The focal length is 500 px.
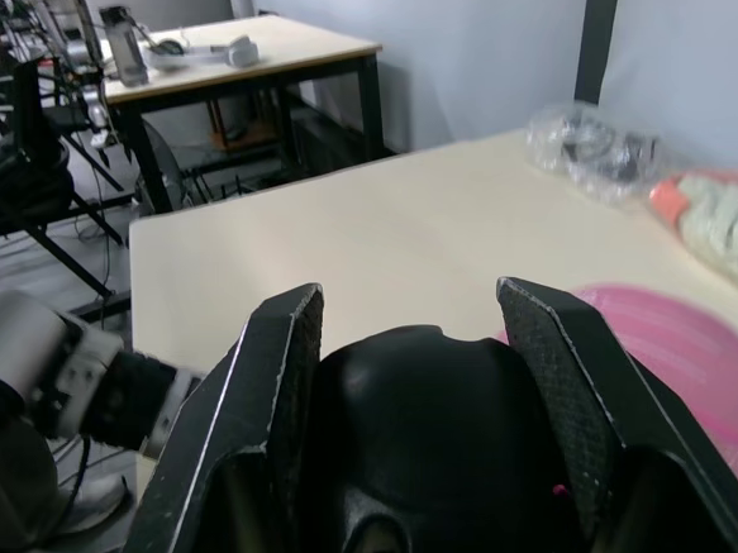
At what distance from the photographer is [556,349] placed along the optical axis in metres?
0.072

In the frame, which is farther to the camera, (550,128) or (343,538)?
(550,128)

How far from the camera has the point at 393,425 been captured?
72 millimetres

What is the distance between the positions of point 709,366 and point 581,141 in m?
0.583

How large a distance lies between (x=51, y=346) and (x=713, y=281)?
0.627 meters

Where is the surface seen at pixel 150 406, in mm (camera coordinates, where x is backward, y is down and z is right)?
(-314, 83, -140)

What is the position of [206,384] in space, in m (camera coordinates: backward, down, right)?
(-0.066, 0.014, -0.022)

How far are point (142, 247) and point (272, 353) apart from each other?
2.422ft

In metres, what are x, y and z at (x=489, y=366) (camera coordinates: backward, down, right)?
(-0.082, 0.015, 0.020)

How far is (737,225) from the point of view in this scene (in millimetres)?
523

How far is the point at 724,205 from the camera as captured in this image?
0.552m

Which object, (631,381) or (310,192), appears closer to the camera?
(631,381)

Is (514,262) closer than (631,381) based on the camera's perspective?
No

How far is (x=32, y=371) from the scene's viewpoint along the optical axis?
287 mm

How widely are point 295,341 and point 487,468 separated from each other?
3.3cm

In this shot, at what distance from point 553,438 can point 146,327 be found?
0.582 metres

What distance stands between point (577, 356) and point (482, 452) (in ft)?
0.060

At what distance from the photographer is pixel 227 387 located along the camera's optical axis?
0.065m

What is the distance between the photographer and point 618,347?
0.068 m

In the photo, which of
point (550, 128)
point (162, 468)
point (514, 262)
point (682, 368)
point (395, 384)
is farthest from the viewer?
point (550, 128)

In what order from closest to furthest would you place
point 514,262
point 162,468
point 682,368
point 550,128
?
1. point 162,468
2. point 682,368
3. point 514,262
4. point 550,128

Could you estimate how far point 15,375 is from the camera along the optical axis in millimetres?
279

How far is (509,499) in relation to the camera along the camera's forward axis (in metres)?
0.065
